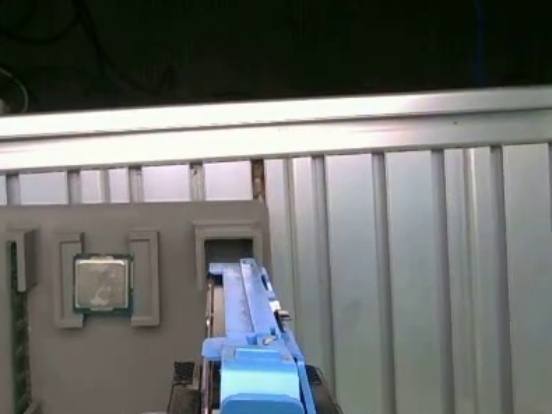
### Find the true width of the processor chip located at (102, 283). In mm, please.
roughly 34 millimeters

### Depth estimate for the processor chip located at (102, 283), please. In mm, please.
roughly 338 millimeters

